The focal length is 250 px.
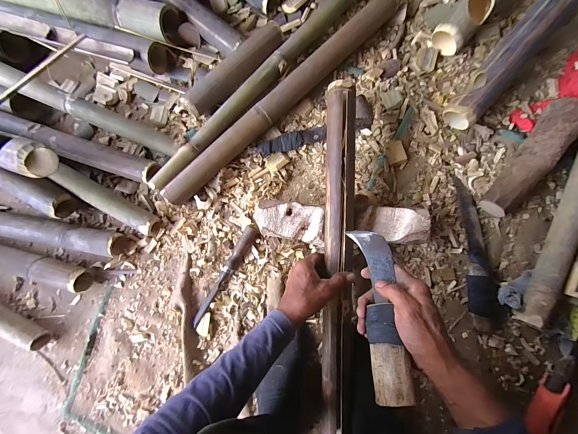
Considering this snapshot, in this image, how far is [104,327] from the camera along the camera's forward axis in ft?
1.83

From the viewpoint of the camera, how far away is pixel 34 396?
0.55 metres

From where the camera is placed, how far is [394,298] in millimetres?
328

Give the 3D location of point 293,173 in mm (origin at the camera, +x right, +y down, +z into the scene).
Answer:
(11, -98, 574)

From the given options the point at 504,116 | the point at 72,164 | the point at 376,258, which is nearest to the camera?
the point at 376,258

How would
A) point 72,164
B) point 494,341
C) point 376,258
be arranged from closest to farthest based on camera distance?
point 376,258 → point 494,341 → point 72,164

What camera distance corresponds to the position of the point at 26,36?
0.61 metres

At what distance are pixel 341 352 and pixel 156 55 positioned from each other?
0.74 metres

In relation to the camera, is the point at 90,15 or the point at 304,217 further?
the point at 90,15

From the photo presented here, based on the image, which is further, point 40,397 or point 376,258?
point 40,397

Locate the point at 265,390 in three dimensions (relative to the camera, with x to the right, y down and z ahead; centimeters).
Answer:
(-4.2, 31.7, 46.6)

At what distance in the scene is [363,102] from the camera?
55.9 centimetres

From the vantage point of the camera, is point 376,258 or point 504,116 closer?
point 376,258

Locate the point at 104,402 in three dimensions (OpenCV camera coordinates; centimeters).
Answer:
(-38.8, 38.8, 53.4)

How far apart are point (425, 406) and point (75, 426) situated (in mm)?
711

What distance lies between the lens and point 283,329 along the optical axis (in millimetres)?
368

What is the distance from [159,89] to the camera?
628 mm

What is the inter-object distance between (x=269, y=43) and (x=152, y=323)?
65.5 cm

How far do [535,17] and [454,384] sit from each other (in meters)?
0.64

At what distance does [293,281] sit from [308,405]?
275 mm

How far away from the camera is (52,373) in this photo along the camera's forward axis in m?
0.56

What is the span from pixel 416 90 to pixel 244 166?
1.378ft

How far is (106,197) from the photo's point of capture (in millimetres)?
567
